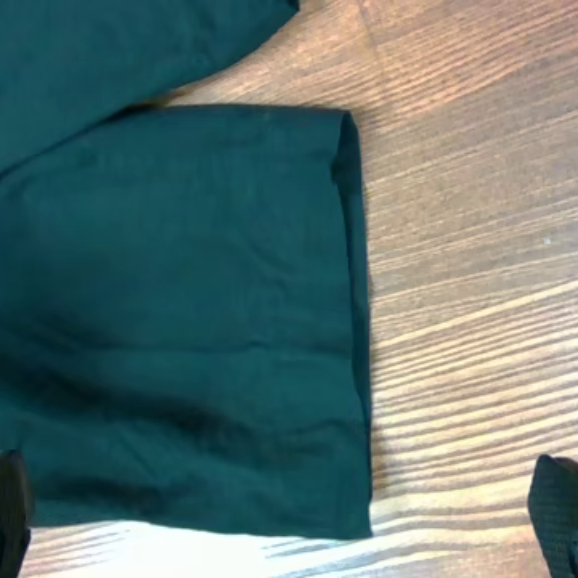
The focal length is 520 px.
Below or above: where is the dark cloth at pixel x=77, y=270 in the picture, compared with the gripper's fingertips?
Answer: above
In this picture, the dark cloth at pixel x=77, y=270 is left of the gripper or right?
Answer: left
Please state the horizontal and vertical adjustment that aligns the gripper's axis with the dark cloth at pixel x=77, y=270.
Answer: 15.3 cm to the left, 7.1 cm down
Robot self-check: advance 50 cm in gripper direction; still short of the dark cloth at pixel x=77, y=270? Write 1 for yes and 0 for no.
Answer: 0
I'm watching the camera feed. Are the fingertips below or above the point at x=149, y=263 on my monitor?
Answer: below
